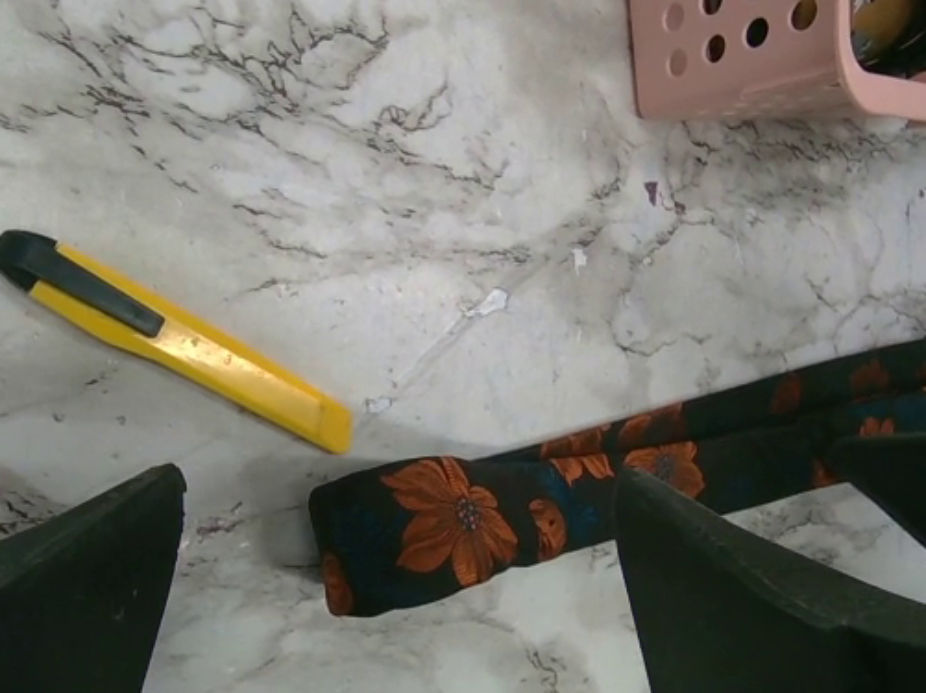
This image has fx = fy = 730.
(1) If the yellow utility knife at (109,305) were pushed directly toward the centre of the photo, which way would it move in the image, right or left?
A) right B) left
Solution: A
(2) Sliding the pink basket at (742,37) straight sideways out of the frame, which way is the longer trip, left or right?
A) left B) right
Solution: A
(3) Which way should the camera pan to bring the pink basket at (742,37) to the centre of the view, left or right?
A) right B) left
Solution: A
